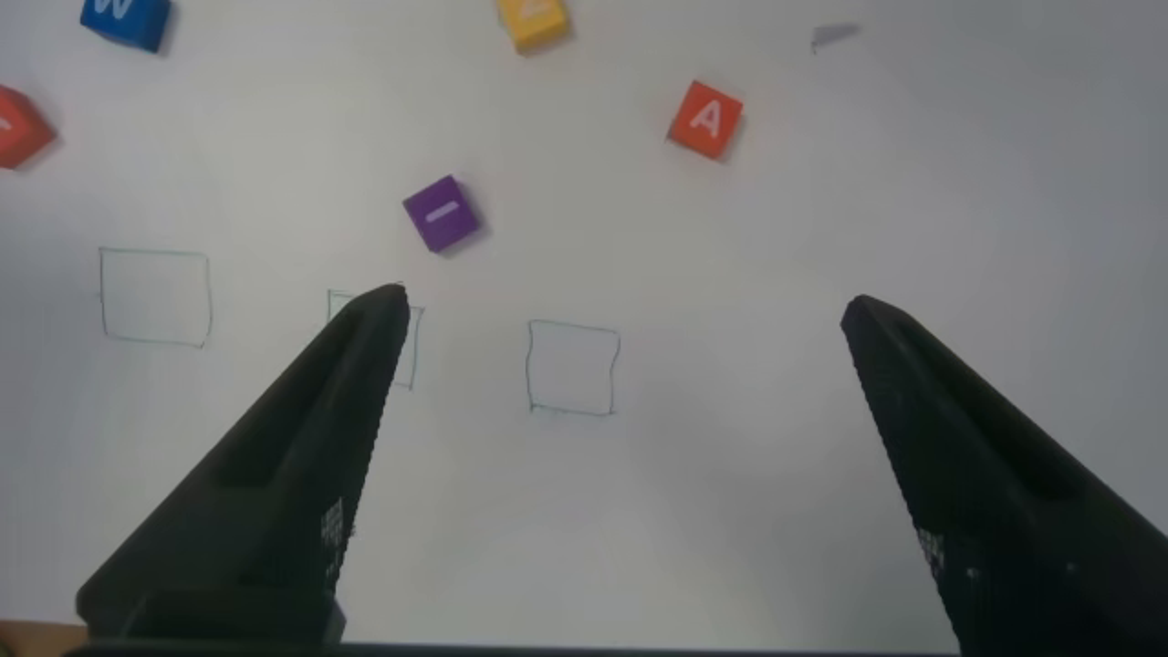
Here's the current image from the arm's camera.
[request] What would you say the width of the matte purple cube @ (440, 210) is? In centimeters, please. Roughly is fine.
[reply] 3 cm.
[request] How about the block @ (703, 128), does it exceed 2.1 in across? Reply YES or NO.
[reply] NO.
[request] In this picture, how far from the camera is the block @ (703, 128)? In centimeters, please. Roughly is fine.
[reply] 31 cm.
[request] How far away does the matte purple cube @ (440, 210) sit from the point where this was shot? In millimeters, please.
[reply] 306 mm.
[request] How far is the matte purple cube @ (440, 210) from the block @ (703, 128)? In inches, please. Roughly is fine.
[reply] 6 in.
